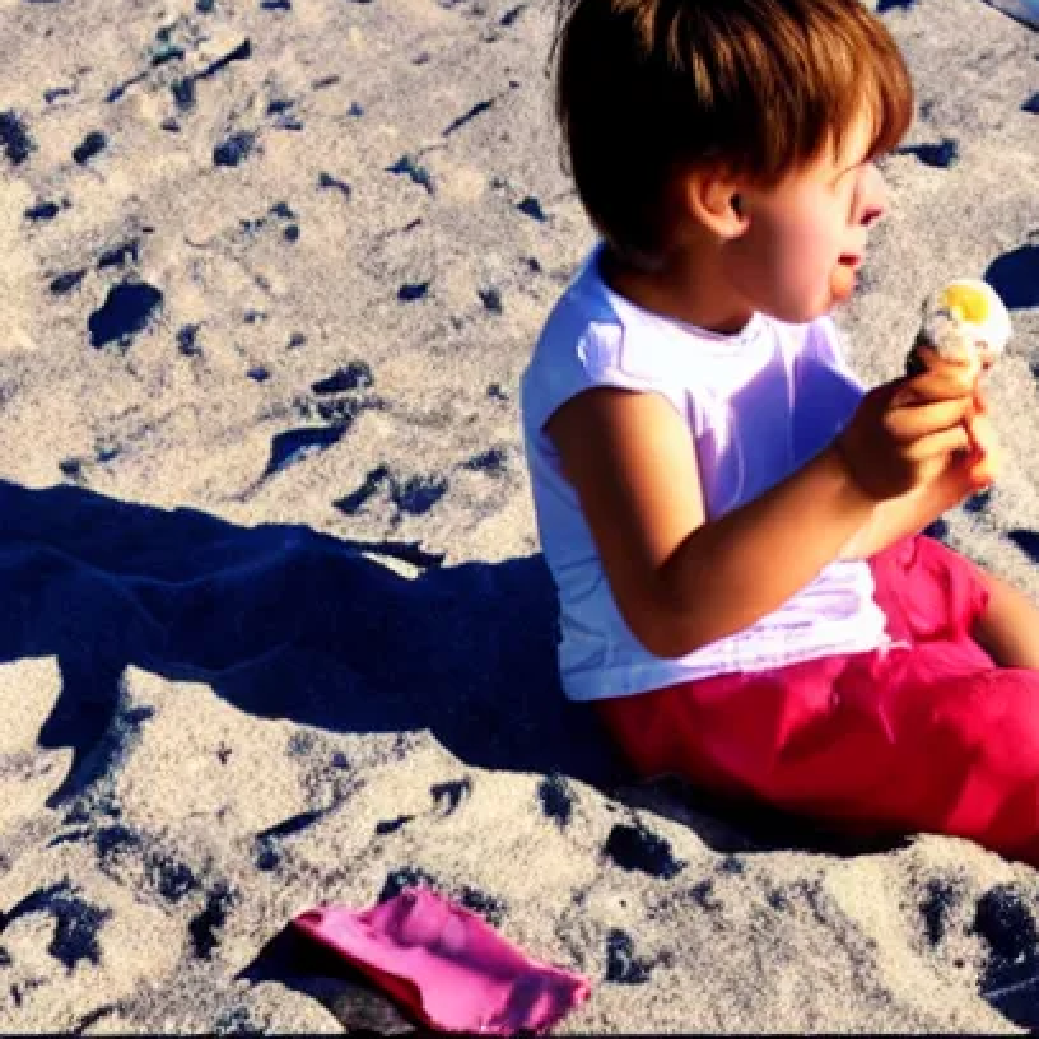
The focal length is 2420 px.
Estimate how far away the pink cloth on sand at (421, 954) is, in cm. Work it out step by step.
Edges: (326, 905), (543, 1033)
Real span ≈ 22.0 cm
Apparent span = √((543 - 326)² + (1033 - 905)²) = 252 px
Depth = focal length × real span / apparent span = 2420 × 22.0 / 252 = 211.3 cm
